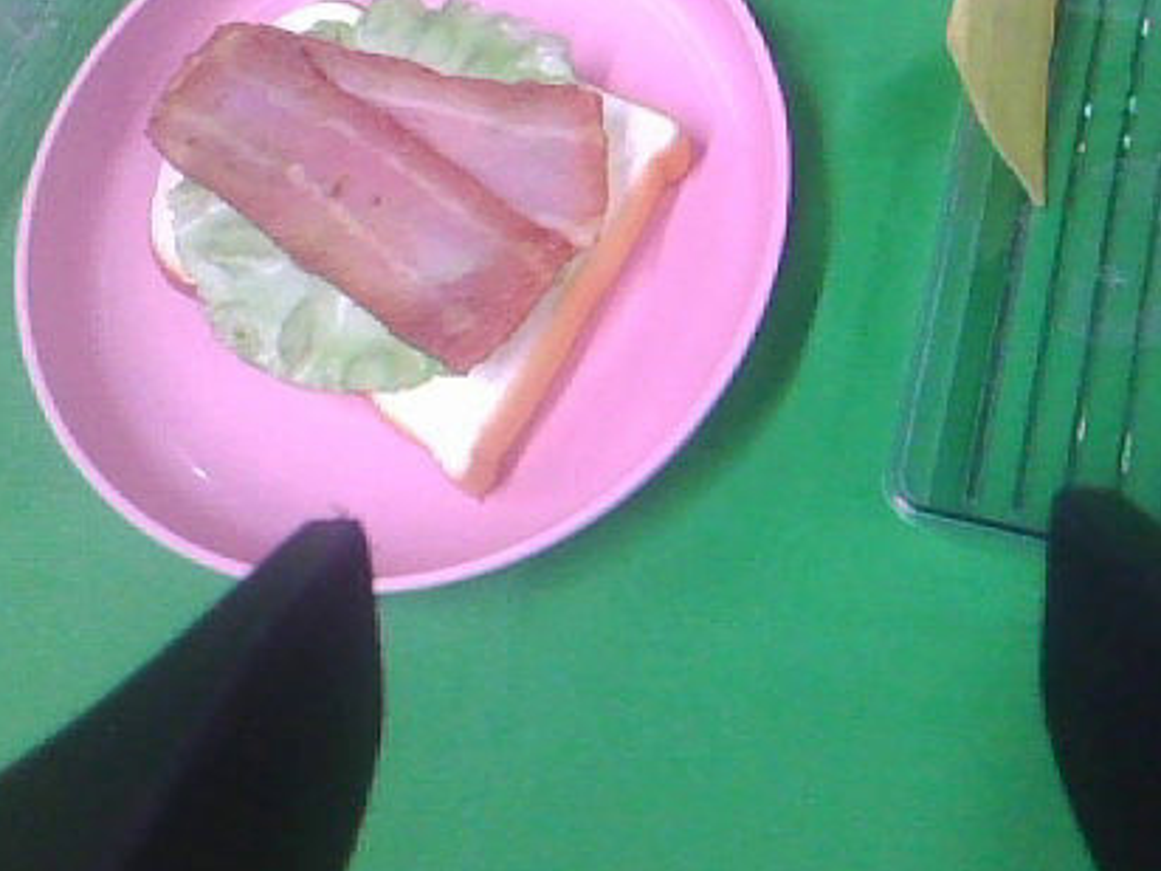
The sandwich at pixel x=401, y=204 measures 138 mm across.
